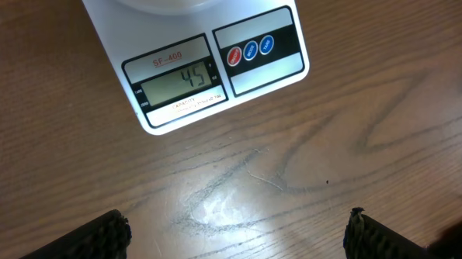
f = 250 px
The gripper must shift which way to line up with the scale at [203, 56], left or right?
left
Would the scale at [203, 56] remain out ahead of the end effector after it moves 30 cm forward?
no
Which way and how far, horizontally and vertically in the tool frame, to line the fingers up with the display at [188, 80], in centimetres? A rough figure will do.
left by 4 cm, up by 3 cm
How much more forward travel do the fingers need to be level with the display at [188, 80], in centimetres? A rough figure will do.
approx. 13 cm
